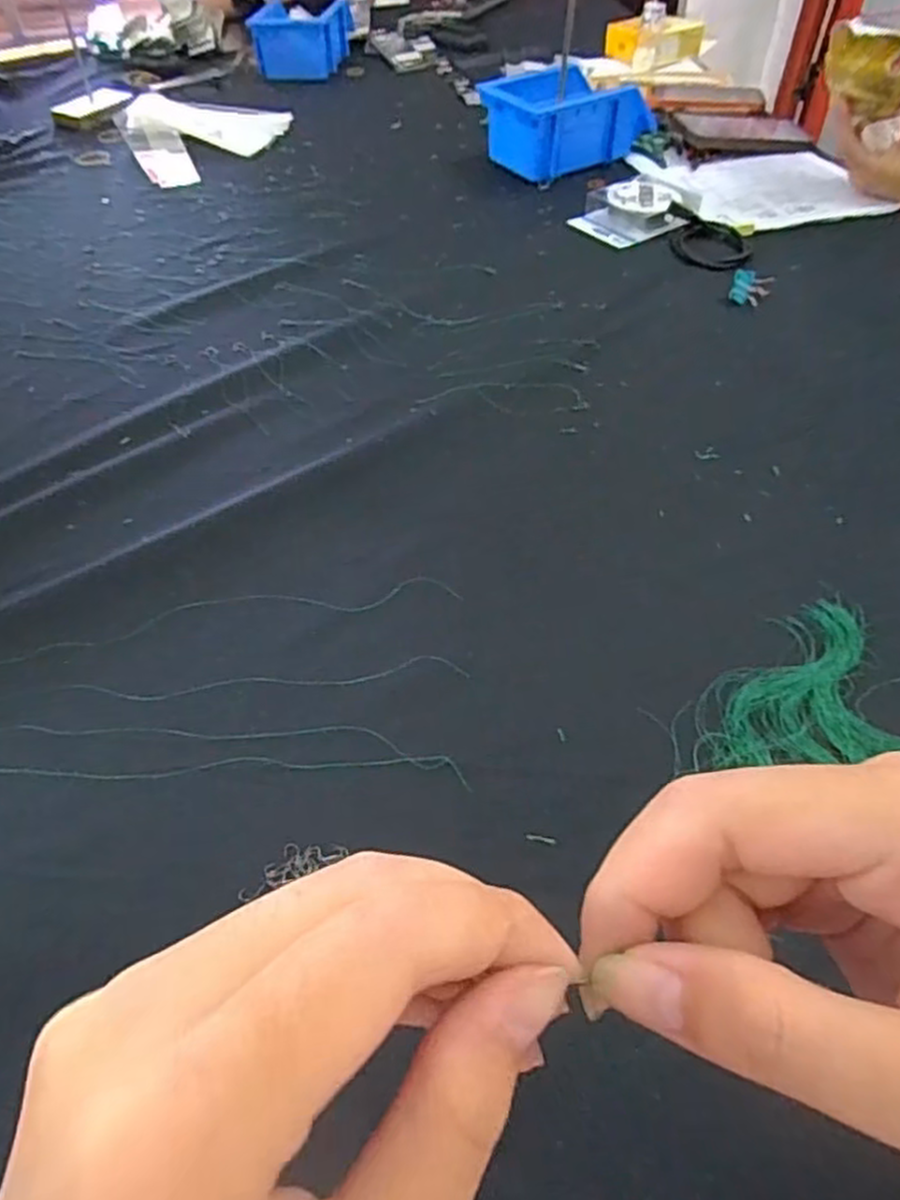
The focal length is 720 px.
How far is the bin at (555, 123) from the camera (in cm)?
87.1
